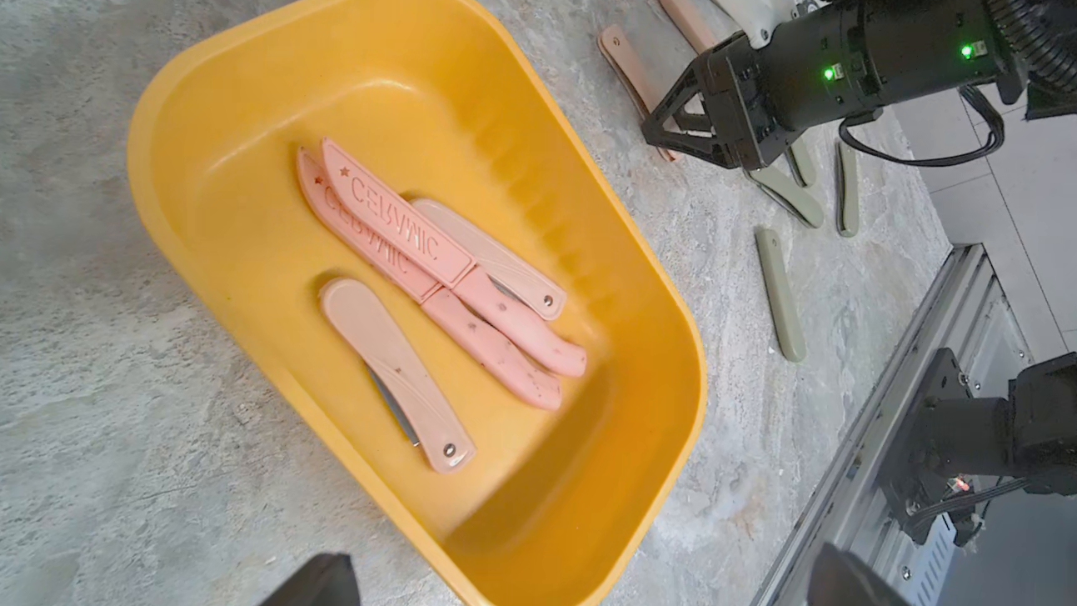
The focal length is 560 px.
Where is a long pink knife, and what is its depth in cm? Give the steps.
Location: (368, 196)
Edges: (322, 161), (583, 373)
Size in the image = √((583 − 322)² + (373 − 161)²) = 336 px
Physical size ≈ 16.3 cm
Distance from the camera = focal length × physical size ÷ size in the image = 560 × 16.3 ÷ 336 = 27.2 cm
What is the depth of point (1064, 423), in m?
0.412
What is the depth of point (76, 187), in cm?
20.7
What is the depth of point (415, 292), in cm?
26.3
